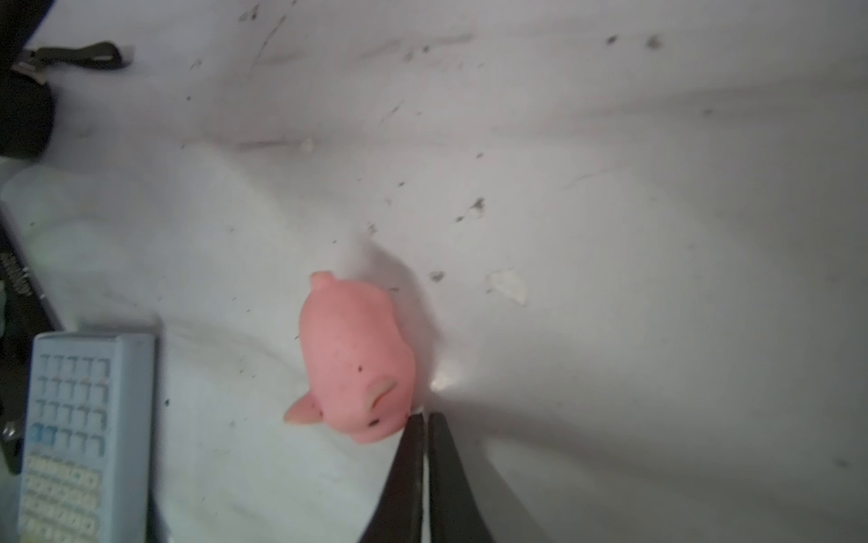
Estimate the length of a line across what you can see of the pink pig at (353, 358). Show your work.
Real size ≈ 3.4 cm
Edge pixels: (302, 350), (415, 368)
Size in the image = √((415 − 302)² + (368 − 350)²) = 114 px
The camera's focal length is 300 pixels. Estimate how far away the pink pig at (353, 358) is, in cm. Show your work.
Depth = focal length × real size / size in the image = 300 × 3.4 / 114 = 8.9 cm
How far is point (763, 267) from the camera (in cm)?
7.1
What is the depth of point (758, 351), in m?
0.071
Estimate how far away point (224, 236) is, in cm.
13.6
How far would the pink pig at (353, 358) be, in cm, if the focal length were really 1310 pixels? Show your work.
Depth = focal length × real size / size in the image = 1310 × 3.4 / 114 = 39.1 cm
